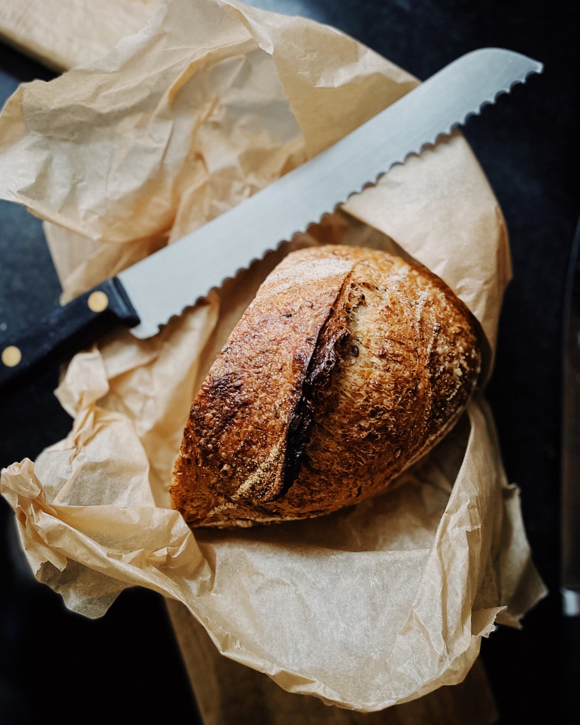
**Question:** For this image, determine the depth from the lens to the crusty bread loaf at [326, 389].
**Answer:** I'd estimate 296 mm.

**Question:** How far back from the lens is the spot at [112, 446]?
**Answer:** Approximately 339 mm.

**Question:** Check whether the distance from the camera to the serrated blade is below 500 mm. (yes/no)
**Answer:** Yes

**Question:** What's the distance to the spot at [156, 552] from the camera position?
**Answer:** I'd say 314 mm.

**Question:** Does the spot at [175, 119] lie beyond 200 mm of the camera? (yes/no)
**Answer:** Yes

